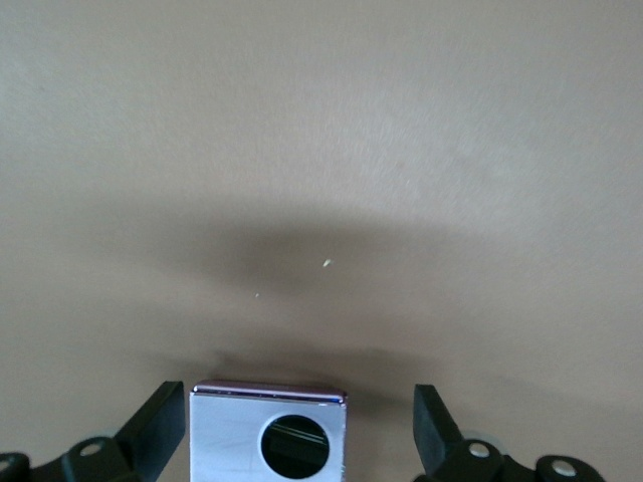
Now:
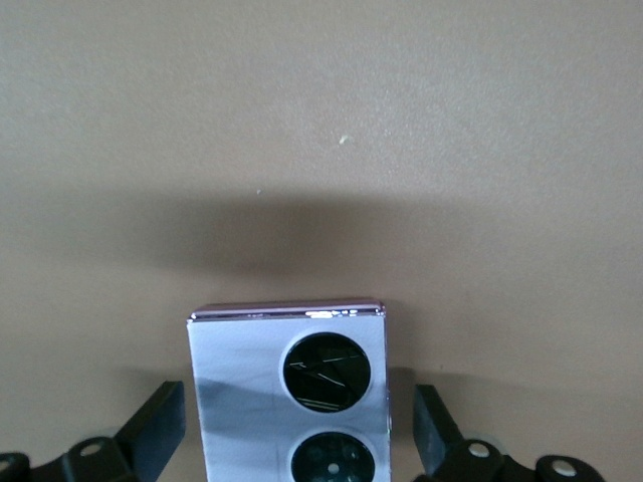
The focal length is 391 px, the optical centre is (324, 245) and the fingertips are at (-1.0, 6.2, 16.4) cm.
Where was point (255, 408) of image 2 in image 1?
[235, 468]
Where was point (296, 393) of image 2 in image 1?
[270, 460]
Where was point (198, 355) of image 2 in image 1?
[196, 421]
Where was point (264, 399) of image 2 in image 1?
[244, 462]
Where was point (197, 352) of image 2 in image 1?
[196, 419]
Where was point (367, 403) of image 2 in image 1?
[324, 474]
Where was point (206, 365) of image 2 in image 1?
[201, 429]
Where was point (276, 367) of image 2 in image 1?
[256, 438]
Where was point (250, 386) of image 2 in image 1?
[233, 450]
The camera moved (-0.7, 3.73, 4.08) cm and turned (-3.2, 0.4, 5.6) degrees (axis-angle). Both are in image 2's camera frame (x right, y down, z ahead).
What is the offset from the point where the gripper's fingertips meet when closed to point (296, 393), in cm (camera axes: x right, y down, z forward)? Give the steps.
Match in image 1: (270, 460)
Lens distortion: small
Without the rotation = (270, 460) rotated by (3.2, -0.4, -5.6) degrees = (288, 437)
Disparity in y = 437 - 393 = 44 px
Pixels from centre = 437 - 245 = 192 px
Depth = (focal length · move down - pixels from centre · move ahead) / disparity = (391 · 3.73 - 192 · 4.08) / 44 = (1458.43 - 783.36) / 44 = 675.07 / 44 = 15.3 cm
Right of the camera = (x - centre x) · depth / focal length = (296 - 324) · 15.3 / 391 = -1.1 cm
Down from the camera = (y - centre y) · depth / focal length = (393 - 245) · 15.3 / 391 = 5.8 cm
Offset = (right, down, depth) - fingertips = (-1.1, 5.8, 15.3) - (-1.0, 6.2, 16.4) = (-0.1, -0.4, -1.1) cm
Between the fingers? yes
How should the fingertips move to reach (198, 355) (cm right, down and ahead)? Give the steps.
Match in image 1: (196, 421)
Lens distortion: small
Without the rotation = (196, 421) rotated by (3.2, -0.4, -5.6) degrees = (212, 407)
Disparity in y = 407 - 355 = 52 px
Pixels from centre = 407 - 245 = 162 px
Depth = (focal length · move down - pixels from centre · move ahead) / disparity = (391 · 3.73 - 162 · 4.08) / 52 = (1458.43 - 660.96) / 52 = 797.47 / 52 = 15.3 cm
Right of the camera = (x - centre x) · depth / focal length = (198 - 324) · 15.3 / 391 = -4.9 cm
Down from the camera = (y - centre y) · depth / focal length = (355 - 245) · 15.3 / 391 = 4.3 cm
Offset = (right, down, depth) - fingertips = (-4.9, 4.3, 15.3) - (-1.0, 6.2, 16.4) = (-3.9, -1.9, -1.1) cm
Between the fingers? no
